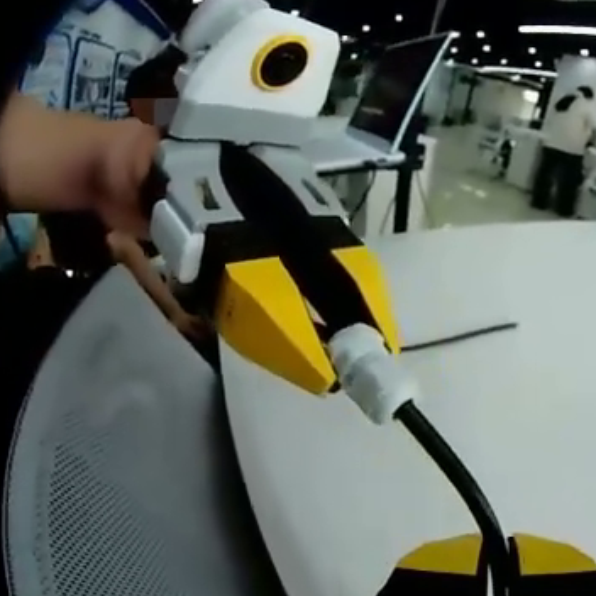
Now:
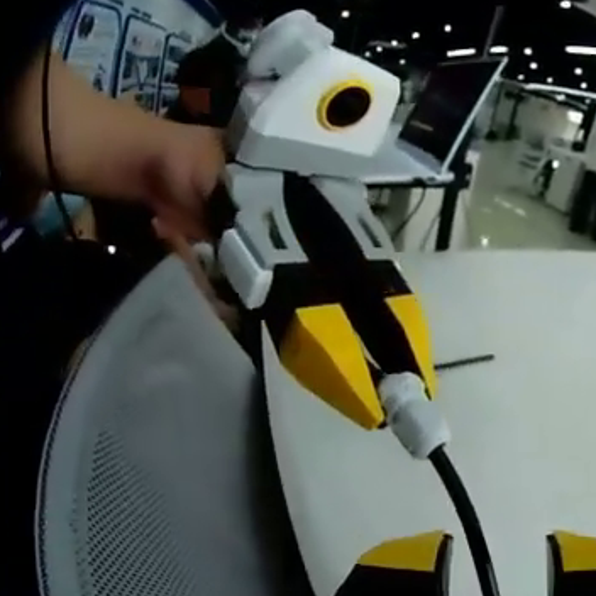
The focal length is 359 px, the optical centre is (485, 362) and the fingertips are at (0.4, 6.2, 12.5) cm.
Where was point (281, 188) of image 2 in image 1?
[217, 158]
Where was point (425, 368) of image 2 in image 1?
[383, 321]
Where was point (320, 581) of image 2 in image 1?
[300, 590]
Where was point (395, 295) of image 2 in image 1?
[343, 247]
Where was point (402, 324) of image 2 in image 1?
[352, 275]
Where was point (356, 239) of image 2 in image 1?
[298, 197]
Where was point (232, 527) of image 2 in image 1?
[205, 543]
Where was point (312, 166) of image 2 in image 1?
[250, 133]
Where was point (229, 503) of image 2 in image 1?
[199, 520]
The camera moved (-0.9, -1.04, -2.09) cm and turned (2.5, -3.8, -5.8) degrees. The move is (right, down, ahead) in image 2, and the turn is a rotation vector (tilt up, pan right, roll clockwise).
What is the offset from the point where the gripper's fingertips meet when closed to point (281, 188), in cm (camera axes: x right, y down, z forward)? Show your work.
Same point in image 1: (217, 158)
Lens distortion: too large to triangulate
Depth by eye: about 13.2 cm
Right of the camera: about -9.4 cm
Down from the camera: about -8.0 cm
From the fingertips = (right, down, depth) - fingertips = (-9.4, -8.0, 13.2) - (0.4, 6.2, 12.5) = (-9.8, -14.2, 0.7) cm
If I closed now, would that point be between the fingertips? no
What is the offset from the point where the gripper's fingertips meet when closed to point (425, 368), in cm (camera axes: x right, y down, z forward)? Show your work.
Same point in image 1: (383, 321)
Lens distortion: too large to triangulate
Depth by eye: about 14.3 cm
Right of the camera = (x - centre x) * depth / focal length = (425 - 485) * 14.3 / 359 = -2.4 cm
Down from the camera = (y - centre y) * depth / focal length = (368 - 362) * 14.3 / 359 = 0.2 cm
From the fingertips = (right, down, depth) - fingertips = (-2.4, 0.2, 14.3) - (0.4, 6.2, 12.5) = (-2.8, -6.0, 1.8) cm
If I closed now, would that point be between the fingertips? no
